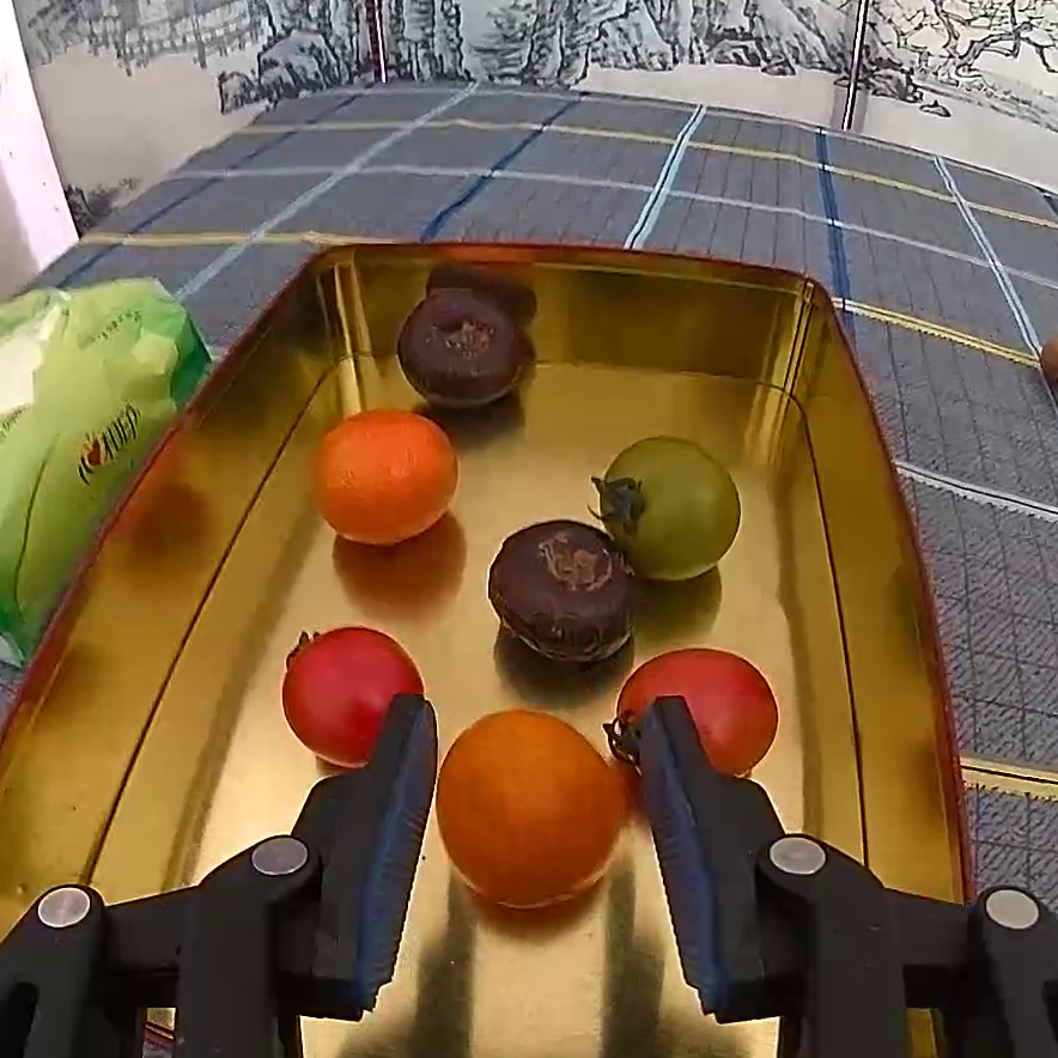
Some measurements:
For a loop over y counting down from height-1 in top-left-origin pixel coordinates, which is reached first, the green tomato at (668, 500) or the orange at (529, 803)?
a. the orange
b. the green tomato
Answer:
a
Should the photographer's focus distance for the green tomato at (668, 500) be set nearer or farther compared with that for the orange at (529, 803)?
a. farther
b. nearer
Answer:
a
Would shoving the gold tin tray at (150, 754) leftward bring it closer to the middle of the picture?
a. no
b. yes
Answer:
a
